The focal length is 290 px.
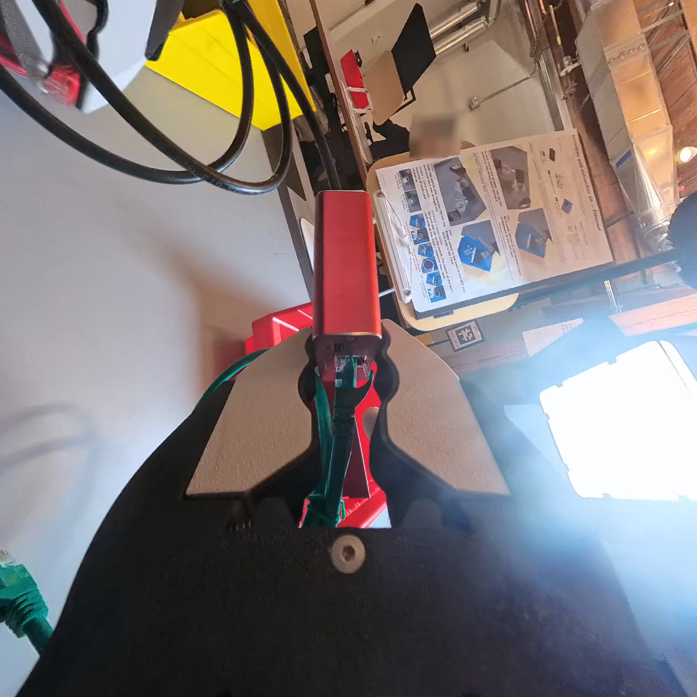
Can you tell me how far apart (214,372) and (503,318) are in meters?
3.576

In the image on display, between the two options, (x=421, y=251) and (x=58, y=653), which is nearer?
(x=58, y=653)

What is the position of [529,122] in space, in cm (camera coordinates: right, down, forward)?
(245.3, -306.4, 397.1)

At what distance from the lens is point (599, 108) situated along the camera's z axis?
2608 millimetres

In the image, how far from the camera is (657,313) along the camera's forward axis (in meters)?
2.167

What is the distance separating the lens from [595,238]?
0.595 metres

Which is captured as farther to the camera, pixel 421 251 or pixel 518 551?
pixel 421 251

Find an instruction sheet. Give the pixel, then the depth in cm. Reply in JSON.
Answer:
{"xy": [490, 226], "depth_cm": 56.4}

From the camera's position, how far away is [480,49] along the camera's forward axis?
4084 mm

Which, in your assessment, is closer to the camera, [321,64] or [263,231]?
[263,231]

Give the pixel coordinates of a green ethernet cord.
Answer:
(341,407)

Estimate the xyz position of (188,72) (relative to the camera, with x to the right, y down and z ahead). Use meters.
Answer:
(-0.179, -0.309, 0.327)

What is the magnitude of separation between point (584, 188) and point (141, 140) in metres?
0.760

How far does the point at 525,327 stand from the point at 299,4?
5.531 meters

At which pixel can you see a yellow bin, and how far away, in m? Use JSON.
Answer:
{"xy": [226, 64], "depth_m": 0.330}

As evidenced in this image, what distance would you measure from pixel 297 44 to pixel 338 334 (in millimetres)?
6137

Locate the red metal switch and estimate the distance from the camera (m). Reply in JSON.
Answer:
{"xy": [345, 264], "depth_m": 0.106}

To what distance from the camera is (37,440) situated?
15.5cm

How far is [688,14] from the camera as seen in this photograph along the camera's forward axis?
2110 millimetres

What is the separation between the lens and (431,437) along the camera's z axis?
7.5cm

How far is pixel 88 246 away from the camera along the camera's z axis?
20.4 cm
